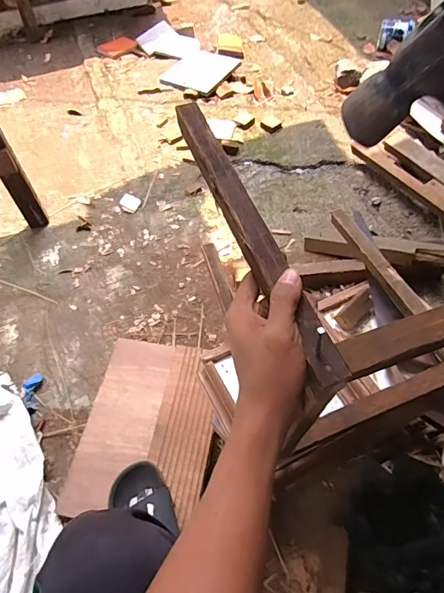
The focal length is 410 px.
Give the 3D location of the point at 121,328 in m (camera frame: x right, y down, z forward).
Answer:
(-0.250, 0.079, 1.031)

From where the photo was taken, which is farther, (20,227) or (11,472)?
(20,227)

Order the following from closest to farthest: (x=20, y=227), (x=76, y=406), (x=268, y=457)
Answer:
(x=268, y=457) → (x=76, y=406) → (x=20, y=227)

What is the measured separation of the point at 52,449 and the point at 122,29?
6.390 feet

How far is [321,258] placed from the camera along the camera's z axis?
1.06 m

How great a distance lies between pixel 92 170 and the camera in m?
1.41

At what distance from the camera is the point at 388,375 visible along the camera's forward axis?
60.7 cm

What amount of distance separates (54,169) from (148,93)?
1.698 ft

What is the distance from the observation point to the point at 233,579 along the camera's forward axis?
266 mm

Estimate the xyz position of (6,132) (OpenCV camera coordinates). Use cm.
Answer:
(-80.6, -61.0, 154.2)

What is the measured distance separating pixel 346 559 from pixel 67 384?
0.67m

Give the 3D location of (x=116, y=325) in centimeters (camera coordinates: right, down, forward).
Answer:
(-26.4, 7.2, 103.7)

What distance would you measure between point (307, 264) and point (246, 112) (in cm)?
77.9

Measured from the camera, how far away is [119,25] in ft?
6.60

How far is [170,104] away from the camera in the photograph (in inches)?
62.05

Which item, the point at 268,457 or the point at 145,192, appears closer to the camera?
the point at 268,457

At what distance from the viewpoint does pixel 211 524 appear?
0.28 m

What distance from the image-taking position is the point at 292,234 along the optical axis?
117.7 centimetres

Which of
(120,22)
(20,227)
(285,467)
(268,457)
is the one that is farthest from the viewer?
(120,22)

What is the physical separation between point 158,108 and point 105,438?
4.068 feet

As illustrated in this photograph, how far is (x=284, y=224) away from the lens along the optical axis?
1.21 meters

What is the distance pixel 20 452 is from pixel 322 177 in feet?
3.68

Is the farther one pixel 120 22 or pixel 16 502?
pixel 120 22
